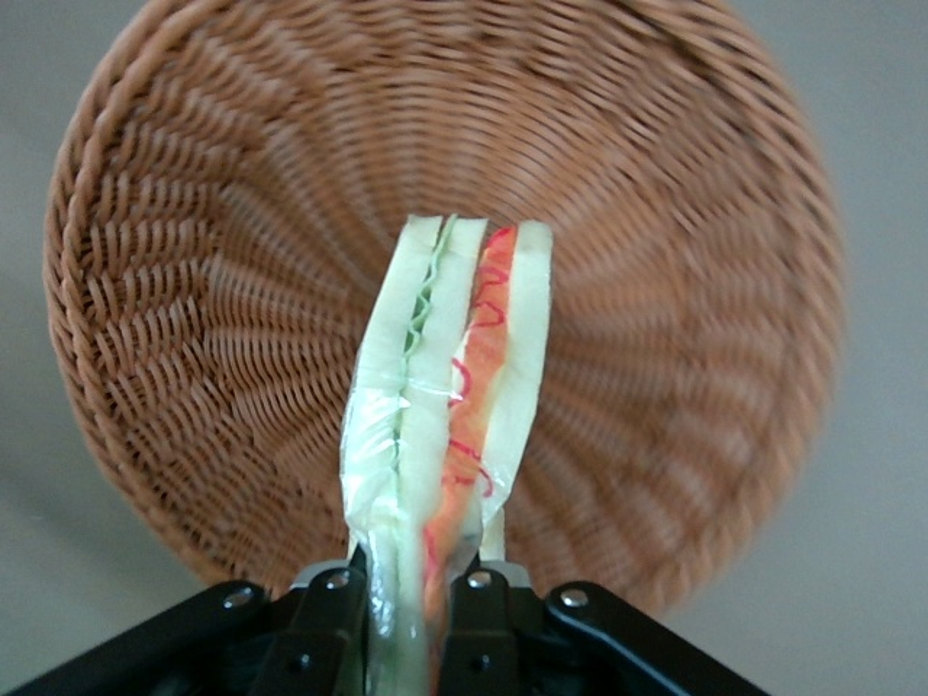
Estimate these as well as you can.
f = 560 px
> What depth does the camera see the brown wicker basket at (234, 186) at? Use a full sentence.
From the viewpoint of this photo, the brown wicker basket at (234, 186) is 9.4 inches away.
